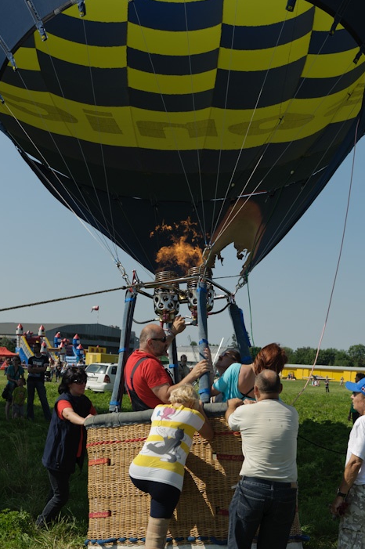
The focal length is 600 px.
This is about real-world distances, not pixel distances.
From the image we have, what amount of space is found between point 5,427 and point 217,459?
587 cm

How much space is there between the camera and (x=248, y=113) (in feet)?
32.9

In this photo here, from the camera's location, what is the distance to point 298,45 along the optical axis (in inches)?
363

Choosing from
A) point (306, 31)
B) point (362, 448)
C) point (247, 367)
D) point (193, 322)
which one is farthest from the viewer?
point (306, 31)

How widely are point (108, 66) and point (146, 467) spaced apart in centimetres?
745

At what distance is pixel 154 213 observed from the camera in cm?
1160

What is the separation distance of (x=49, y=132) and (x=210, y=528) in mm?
8169

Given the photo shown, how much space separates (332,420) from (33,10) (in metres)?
8.19

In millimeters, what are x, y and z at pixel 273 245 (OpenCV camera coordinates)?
(1867, -592, 12263)

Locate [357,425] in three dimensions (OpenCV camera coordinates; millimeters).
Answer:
(1064, 919, 3624)

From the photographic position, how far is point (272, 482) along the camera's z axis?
3.25m

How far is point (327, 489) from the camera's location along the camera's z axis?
608cm

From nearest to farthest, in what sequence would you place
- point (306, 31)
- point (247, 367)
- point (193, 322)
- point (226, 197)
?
point (247, 367) → point (193, 322) → point (306, 31) → point (226, 197)

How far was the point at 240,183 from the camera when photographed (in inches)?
446

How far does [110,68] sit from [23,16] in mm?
2439

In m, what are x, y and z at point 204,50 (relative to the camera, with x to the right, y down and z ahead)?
(0.35, -3.48, 9.36)

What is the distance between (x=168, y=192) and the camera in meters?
11.4

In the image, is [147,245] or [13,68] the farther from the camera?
[147,245]

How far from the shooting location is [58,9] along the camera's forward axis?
22.5ft

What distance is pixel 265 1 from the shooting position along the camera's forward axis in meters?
8.73

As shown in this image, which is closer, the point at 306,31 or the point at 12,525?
the point at 12,525

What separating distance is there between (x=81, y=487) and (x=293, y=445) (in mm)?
3044

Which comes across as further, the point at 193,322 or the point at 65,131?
the point at 65,131
